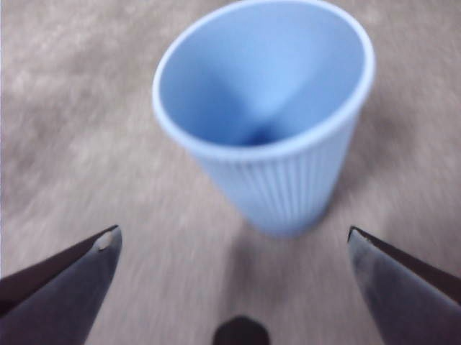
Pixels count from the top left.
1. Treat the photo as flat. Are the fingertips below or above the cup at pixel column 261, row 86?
The fingertips appear below the cup at pixel column 261, row 86 in the photo.
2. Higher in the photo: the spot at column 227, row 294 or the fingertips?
In the photo, the fingertips appear higher than the spot at column 227, row 294.
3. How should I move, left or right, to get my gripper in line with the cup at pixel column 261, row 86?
Right, no doubt.
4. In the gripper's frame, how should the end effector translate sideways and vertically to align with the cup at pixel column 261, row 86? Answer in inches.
Move the gripper 0.5 in to the right and 2.1 in up.
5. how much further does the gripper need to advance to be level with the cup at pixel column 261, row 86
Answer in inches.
2.4 in.
